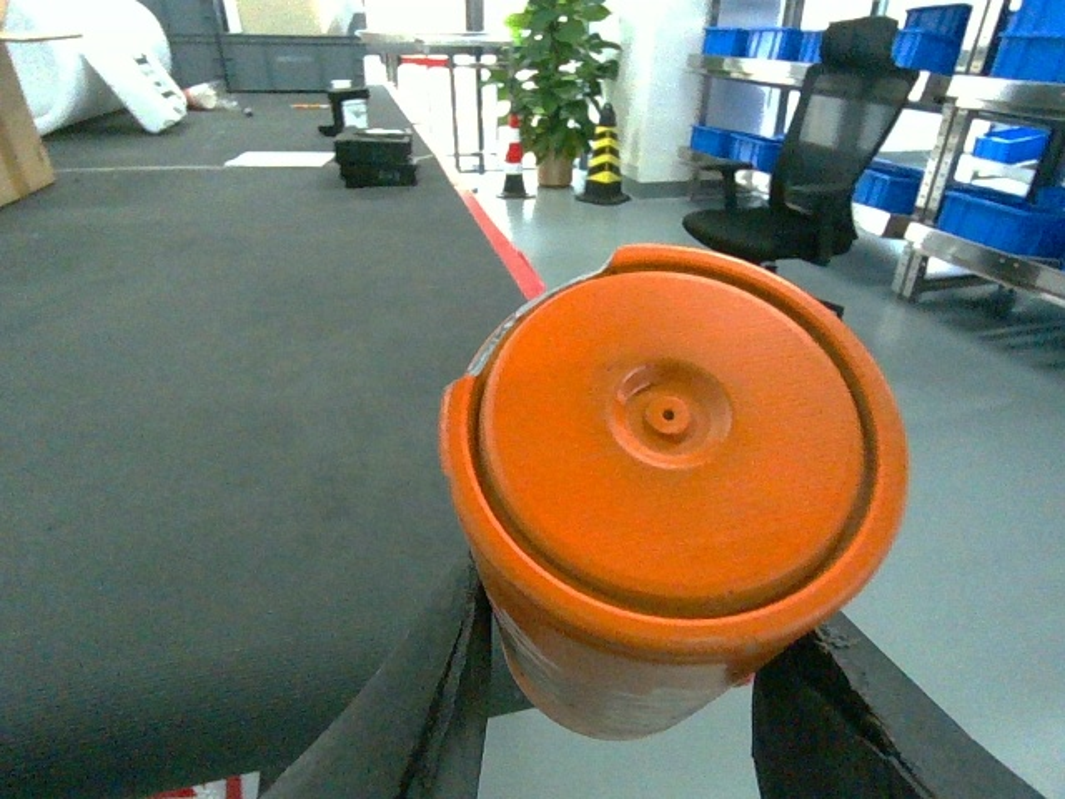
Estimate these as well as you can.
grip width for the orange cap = 0.042 m
